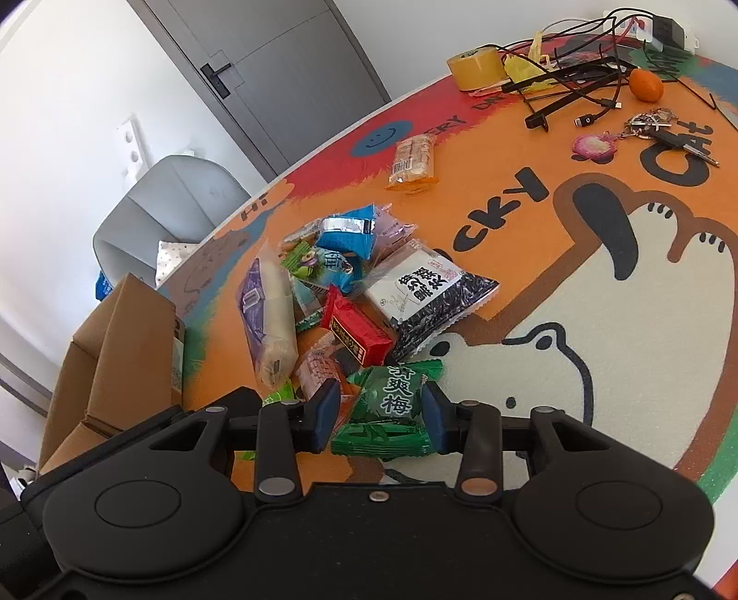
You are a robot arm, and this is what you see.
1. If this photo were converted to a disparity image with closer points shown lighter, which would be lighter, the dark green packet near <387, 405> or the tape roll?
the dark green packet
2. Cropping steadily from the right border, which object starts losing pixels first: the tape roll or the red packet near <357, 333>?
the tape roll
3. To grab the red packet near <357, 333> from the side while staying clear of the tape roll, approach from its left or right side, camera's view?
left
